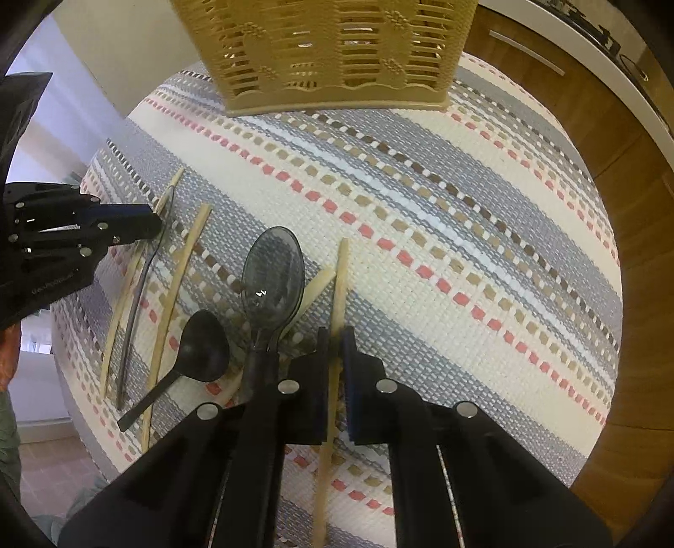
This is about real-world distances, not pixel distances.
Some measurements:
Measure the straight-line distance from point (434, 448) to point (349, 95).
20.3 centimetres
Give the pixel coordinates of a smoky spoon. Don't guess: give "unknown" if it isn't shown.
(274, 274)
Compute the depth of point (466, 234) in camera coordinates.
13.8 centimetres
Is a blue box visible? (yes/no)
no
